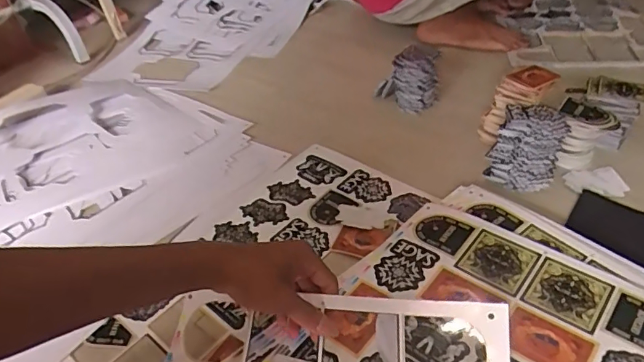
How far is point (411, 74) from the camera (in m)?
0.85
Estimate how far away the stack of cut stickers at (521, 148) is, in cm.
69.2
